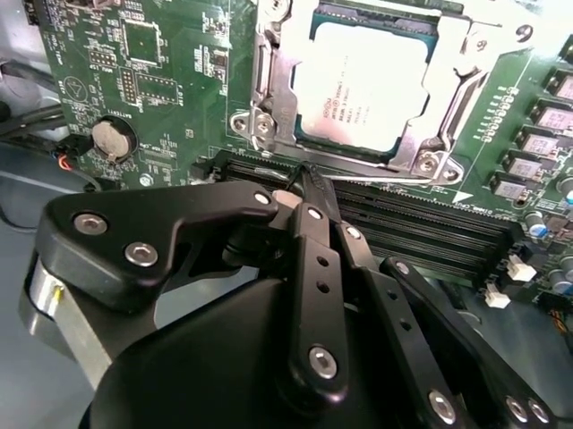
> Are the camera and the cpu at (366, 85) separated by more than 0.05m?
Yes.
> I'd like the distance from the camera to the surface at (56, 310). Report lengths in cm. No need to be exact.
7cm or so.
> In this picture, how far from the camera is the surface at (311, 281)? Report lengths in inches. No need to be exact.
The camera is 3in from the surface at (311, 281).
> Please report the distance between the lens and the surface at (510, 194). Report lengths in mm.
The depth is 144mm.
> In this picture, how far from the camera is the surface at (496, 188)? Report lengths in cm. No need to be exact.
Roughly 14cm.
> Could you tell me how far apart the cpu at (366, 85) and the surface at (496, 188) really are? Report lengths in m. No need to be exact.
Around 0.07m.
